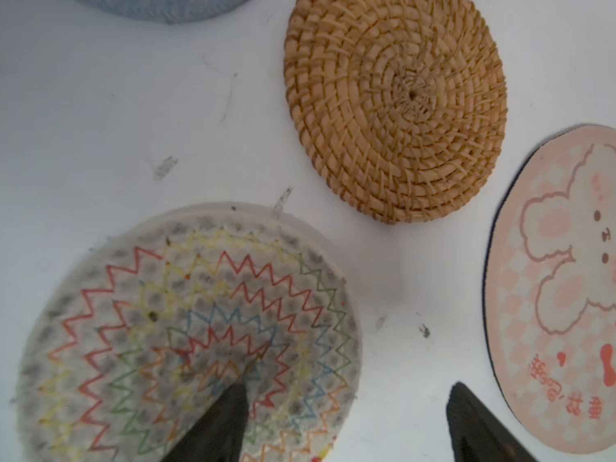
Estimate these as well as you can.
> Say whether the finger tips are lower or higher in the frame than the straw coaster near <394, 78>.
lower
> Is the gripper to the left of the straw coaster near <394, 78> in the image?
yep
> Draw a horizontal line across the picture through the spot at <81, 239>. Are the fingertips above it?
nope
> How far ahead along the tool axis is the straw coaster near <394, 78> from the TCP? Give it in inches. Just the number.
2.8
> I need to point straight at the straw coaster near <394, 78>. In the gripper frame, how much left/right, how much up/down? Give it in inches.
right by 0.8; up by 3.6
